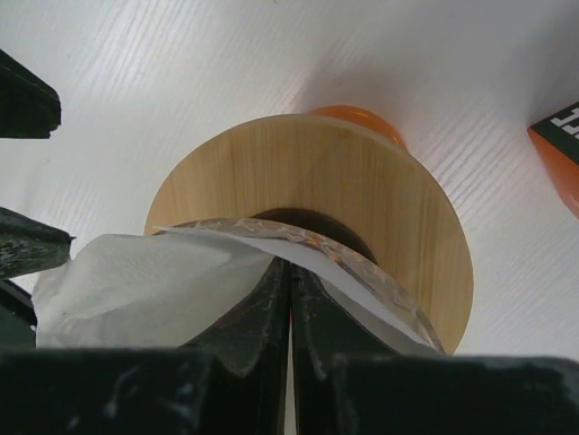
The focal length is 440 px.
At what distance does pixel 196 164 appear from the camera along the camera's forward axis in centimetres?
15.0

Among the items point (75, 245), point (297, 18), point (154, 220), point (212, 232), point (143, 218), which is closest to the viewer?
point (212, 232)

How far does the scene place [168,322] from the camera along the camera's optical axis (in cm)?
11.4

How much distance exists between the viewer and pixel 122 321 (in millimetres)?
112

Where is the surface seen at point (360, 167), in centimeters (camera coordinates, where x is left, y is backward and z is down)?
(-2.2, -13.8, -1.6)

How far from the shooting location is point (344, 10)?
0.248 meters

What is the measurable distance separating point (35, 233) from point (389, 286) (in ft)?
0.248

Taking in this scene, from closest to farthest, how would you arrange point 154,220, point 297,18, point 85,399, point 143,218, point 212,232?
point 85,399 < point 212,232 < point 154,220 < point 297,18 < point 143,218

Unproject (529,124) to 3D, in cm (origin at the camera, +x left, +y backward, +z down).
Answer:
(-14.0, -24.9, -5.4)

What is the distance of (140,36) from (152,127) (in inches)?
2.29

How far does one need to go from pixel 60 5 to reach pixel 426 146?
251 mm

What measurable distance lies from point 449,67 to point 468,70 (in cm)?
1.1

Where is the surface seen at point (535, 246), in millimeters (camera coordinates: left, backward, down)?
(-157, -276, 19)

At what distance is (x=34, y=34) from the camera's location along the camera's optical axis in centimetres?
29.5

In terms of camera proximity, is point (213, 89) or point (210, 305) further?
point (213, 89)

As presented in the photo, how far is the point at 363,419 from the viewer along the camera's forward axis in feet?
0.103

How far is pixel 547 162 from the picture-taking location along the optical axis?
233 mm

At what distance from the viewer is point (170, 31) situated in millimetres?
274

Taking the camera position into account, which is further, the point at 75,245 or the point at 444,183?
the point at 75,245

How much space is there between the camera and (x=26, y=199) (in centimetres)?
35.1

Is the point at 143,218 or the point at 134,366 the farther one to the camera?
the point at 143,218

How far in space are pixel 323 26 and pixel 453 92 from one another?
0.278 feet

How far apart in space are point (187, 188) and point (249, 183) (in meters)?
0.023
